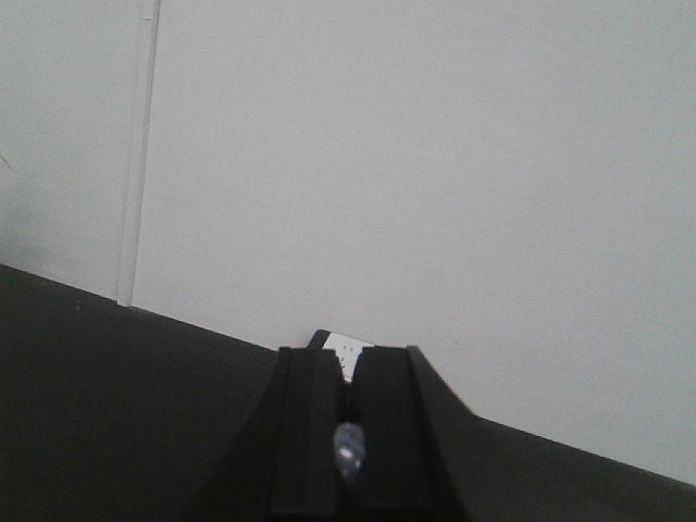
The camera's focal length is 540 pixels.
Prompt: Is the black worktop at (110, 413) more than 200 centimetres from where the picture was taken? Yes or no?
Response: no

Prompt: How far does the camera sit from the point at (95, 177)? Reply in plain English.
Response: The distance from the camera to the point at (95, 177) is 109.0 centimetres.

Prompt: distance from camera to the white wall at (435, 163)? Reply in plain English.
Response: The depth of the white wall at (435, 163) is 85.5 centimetres.

Prompt: Camera-to-point at (422, 20) range? Reply in plain English.
Response: From the look of it, the point at (422, 20) is 83.8 centimetres from the camera.

Prompt: The point at (2, 62) is how far from the camera? Reply in plain English.
Response: From the viewpoint of this photo, the point at (2, 62) is 113.6 centimetres away.

Prompt: Which is the more faraway one, the point at (36, 463) or the point at (143, 318)? Reply in plain English.
Response: Comparing the point at (36, 463) with the point at (143, 318), the object at greater depth is the point at (143, 318).

